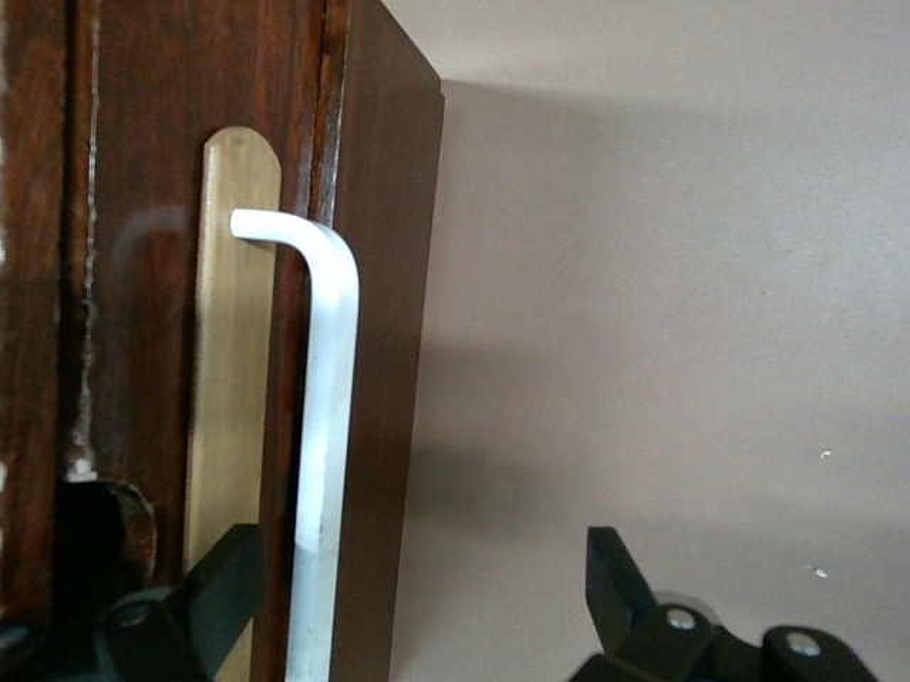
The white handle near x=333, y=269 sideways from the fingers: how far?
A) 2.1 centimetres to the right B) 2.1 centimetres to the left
B)

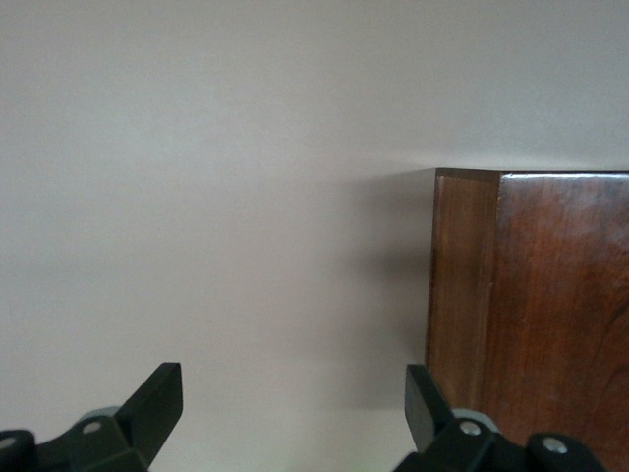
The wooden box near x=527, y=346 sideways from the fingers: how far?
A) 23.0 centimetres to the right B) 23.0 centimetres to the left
A)

